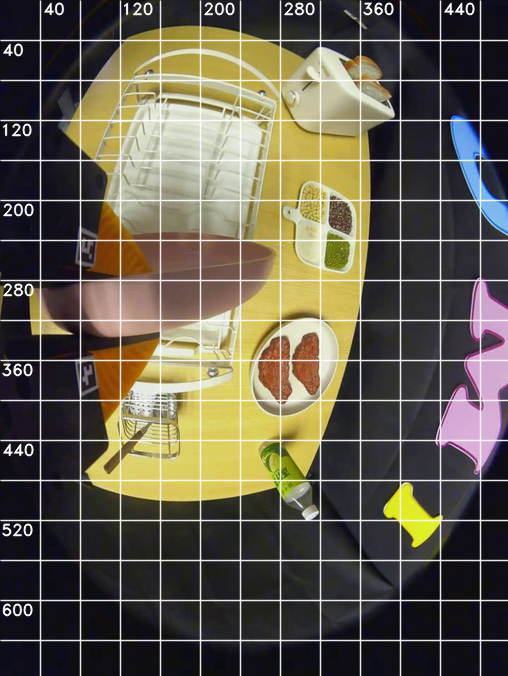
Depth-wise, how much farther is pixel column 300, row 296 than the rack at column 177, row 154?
16.7 centimetres
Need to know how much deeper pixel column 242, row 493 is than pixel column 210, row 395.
13.4 centimetres
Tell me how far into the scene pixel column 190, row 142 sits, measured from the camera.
22.6 centimetres
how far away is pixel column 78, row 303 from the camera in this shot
6.3 centimetres
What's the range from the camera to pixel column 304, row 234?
34.8 centimetres
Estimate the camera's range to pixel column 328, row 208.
34.7 centimetres
